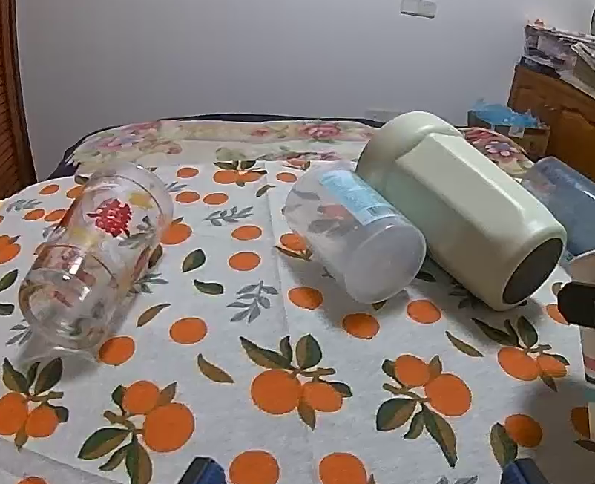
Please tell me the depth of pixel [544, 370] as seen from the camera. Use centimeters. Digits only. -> 22.6
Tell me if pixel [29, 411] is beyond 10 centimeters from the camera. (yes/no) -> Yes
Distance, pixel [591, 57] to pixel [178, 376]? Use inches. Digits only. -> 79.3
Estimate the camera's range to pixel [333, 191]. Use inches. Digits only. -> 10.8
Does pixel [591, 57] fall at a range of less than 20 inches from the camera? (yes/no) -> No
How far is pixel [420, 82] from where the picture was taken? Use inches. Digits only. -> 86.6
